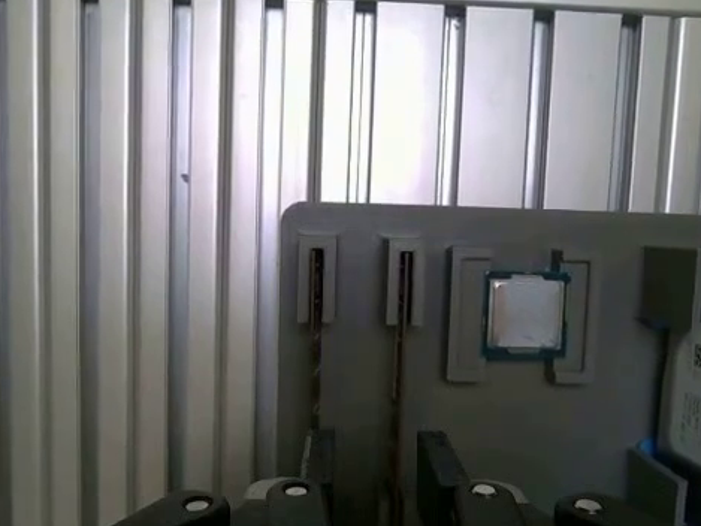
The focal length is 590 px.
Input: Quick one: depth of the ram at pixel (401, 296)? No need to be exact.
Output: ~24cm
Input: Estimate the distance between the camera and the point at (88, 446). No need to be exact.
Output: ~26cm
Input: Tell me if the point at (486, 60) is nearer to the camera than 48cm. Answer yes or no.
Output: yes
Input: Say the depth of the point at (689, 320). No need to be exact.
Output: ~23cm
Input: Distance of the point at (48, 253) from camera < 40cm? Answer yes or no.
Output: yes
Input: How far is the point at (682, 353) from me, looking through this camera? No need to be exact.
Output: ~25cm
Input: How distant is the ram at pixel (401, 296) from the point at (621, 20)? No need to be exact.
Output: ~16cm
